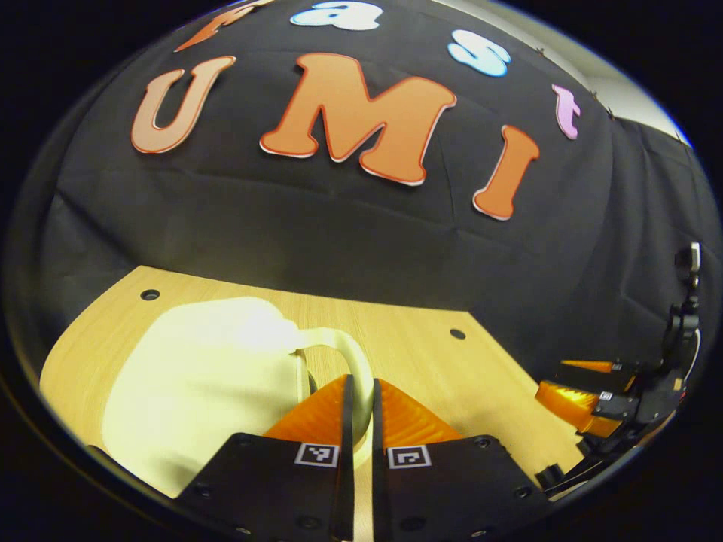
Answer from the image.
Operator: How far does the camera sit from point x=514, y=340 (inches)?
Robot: 30.4 inches.
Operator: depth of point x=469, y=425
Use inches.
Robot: 13.4 inches.
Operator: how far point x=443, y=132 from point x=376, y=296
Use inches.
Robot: 21.5 inches.
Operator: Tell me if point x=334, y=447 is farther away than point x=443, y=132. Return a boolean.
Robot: False
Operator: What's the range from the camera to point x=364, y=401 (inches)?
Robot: 4.6 inches.
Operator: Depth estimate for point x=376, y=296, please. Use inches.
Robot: 27.9 inches.
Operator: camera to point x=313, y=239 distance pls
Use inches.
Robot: 22.8 inches.
